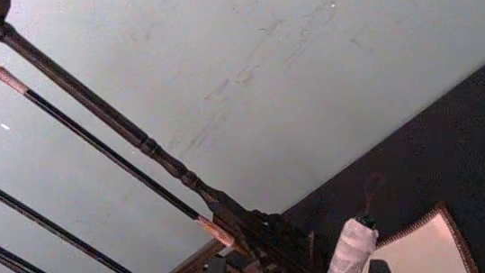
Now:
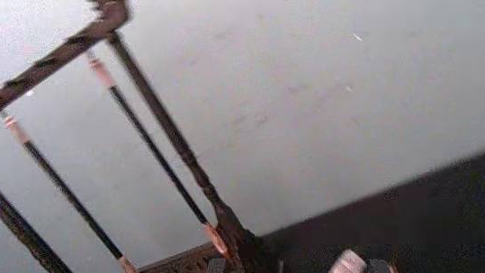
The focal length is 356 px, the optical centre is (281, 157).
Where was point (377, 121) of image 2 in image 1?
[382, 34]
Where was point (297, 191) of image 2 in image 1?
[314, 147]
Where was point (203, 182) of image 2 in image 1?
[177, 172]
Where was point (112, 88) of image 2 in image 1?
[28, 93]
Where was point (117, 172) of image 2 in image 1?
[122, 182]
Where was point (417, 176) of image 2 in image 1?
[451, 87]
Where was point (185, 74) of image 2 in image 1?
[144, 53]
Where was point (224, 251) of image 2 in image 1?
[231, 244]
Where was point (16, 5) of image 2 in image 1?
out of view
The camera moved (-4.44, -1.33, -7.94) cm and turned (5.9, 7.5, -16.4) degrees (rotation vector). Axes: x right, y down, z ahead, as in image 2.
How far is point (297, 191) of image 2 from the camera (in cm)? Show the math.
In image 1: (314, 147)
Lens distortion: small
With the camera's turn undone = (314, 147) rotated by (-5.9, -7.5, 16.4) degrees = (264, 186)
Disparity in x = 264 - 297 = -33 px
Pixels from centre = 264 - 281 = -17 px
Depth = (focal length * move right - pixels from centre * move ahead) / disparity = (356 * (-4.44) - (-17) * (-7.94)) / (-33) = (-1580.64 - 134.98) / (-33) = -1715.62 / (-33) = 52.0 cm
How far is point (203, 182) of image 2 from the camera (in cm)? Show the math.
In image 1: (177, 172)
Lens distortion: small
With the camera's turn undone = (177, 172) rotated by (-5.9, -7.5, 16.4) degrees = (119, 172)
Disparity in x = 119 - 203 = -84 px
Pixels from centre = 119 - 281 = -162 px
Depth = (focal length * move right - pixels from centre * move ahead) / disparity = (356 * (-4.44) - (-162) * (-7.94)) / (-84) = (-1580.64 - 1286.28) / (-84) = -2866.92 / (-84) = 34.1 cm
